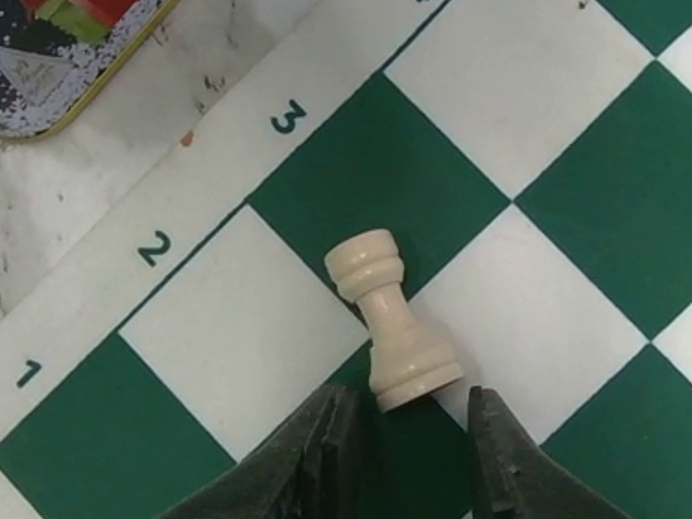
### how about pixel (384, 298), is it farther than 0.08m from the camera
yep

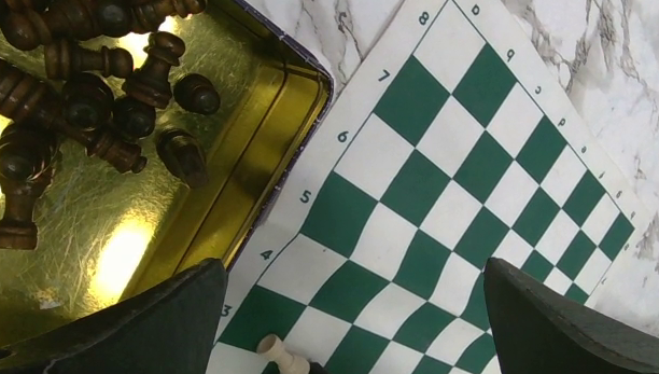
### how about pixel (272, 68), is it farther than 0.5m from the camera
nope

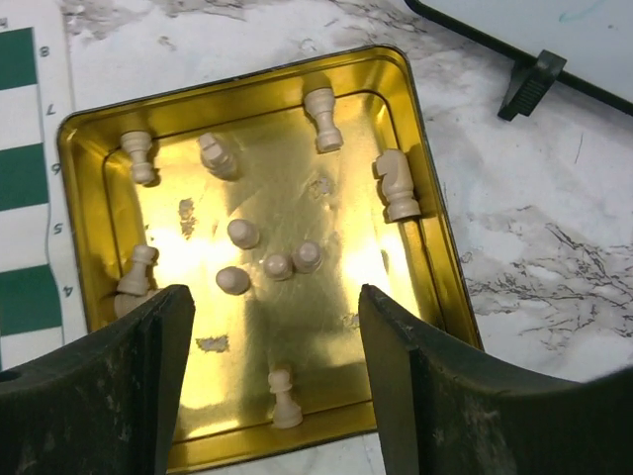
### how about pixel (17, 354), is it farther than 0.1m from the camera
yep

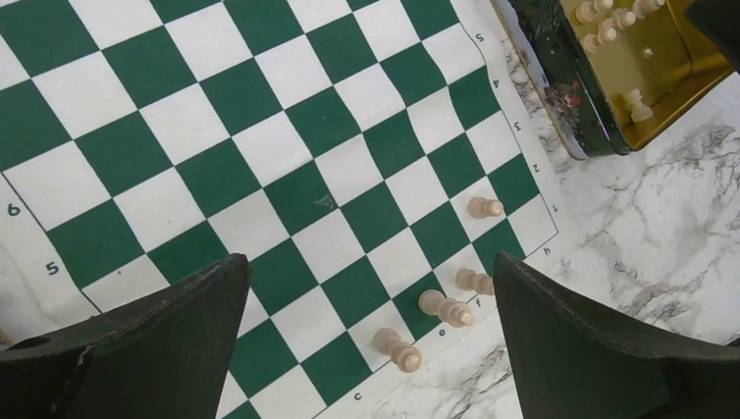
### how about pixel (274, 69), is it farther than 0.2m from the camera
yep

